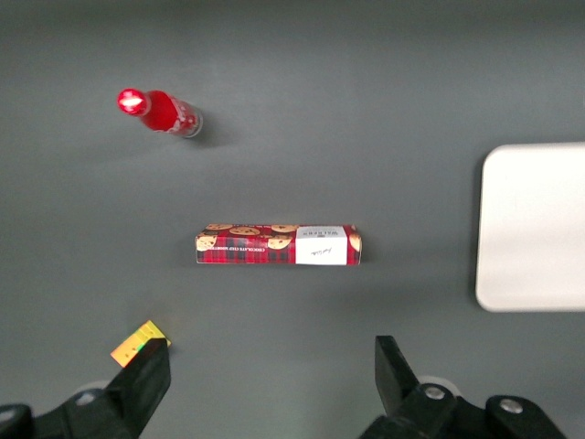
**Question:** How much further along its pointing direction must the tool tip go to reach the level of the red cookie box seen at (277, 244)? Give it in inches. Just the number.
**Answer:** 12.9

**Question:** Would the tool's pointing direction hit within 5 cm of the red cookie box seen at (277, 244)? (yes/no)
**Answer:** yes

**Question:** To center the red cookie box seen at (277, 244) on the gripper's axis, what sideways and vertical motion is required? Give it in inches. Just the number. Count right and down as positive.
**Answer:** [-0.4, 1.2]

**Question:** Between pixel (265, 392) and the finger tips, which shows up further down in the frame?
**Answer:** pixel (265, 392)

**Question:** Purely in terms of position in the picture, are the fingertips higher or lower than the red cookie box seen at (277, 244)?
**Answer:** lower

